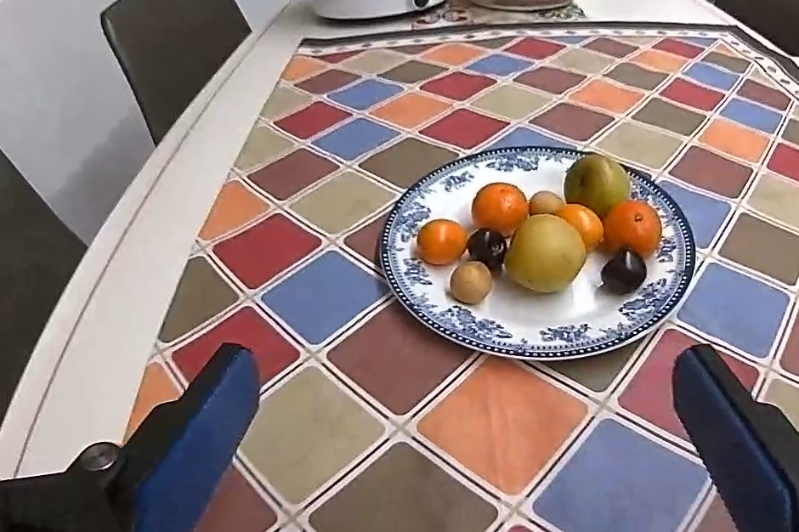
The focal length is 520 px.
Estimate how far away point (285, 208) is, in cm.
41.7
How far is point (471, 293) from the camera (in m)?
0.310
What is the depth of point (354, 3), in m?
0.776
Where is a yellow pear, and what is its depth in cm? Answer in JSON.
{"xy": [545, 252], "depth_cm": 30.3}
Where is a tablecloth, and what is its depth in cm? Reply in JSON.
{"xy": [473, 518], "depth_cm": 21.4}
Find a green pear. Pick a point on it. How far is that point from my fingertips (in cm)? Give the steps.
Where the fingertips would meet: at (465, 339), depth ≈ 13.1 cm
Green pear: at (596, 180), depth ≈ 35.8 cm
Forward = object depth − fingertip depth = 35.8 − 13.1 = 22.7 cm
Right of the fingertips ≈ 9.1 cm
Down from the fingertips ≈ -5.1 cm
Distance = √(forward² + right² + down²) = √(22.7² + 9.1² + (-5.1)²) = 25.0 cm
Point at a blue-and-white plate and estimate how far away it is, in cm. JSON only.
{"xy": [643, 306], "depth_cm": 30.2}
